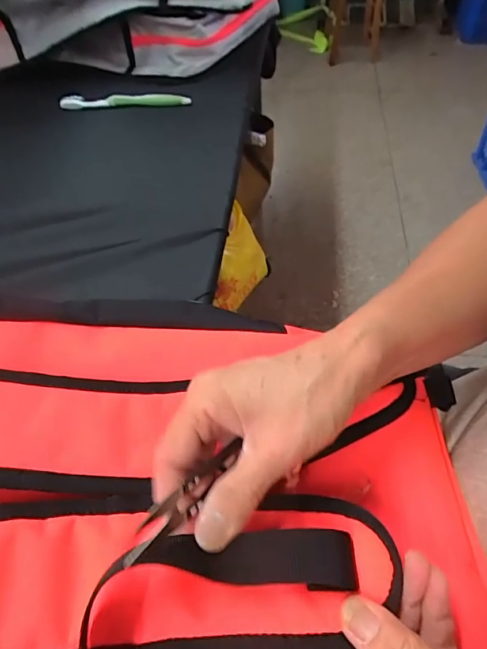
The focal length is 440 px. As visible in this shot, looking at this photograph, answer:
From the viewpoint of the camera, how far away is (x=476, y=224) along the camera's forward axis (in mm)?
311

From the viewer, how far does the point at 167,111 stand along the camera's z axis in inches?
25.41

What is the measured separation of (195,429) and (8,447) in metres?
0.115

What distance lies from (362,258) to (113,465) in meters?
1.368

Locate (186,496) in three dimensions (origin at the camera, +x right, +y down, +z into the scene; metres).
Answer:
(-0.028, 0.083, 0.211)

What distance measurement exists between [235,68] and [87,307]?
27.73 inches

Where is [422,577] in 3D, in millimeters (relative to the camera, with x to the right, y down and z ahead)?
(88, 125, 214)

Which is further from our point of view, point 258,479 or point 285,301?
point 285,301

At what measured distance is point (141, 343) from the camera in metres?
0.339

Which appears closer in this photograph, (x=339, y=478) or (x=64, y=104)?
(x=339, y=478)

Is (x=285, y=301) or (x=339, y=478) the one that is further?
(x=285, y=301)

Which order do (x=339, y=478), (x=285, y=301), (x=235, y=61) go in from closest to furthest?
1. (x=339, y=478)
2. (x=235, y=61)
3. (x=285, y=301)

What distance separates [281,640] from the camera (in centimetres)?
20.3

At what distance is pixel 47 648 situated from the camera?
19.3 centimetres

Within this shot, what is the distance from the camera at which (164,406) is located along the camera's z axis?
0.297m

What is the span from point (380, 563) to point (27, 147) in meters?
0.764

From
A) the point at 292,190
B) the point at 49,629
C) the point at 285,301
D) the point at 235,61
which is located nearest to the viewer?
the point at 49,629

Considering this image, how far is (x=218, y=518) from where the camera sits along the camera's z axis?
21.2 centimetres

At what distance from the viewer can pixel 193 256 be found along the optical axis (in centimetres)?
44.8

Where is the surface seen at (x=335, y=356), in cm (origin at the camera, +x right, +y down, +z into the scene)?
(4.8, 1.7, 22.8)

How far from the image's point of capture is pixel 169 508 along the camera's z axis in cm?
20.2

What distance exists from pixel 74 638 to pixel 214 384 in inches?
5.15

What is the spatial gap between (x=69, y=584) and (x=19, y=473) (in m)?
0.069
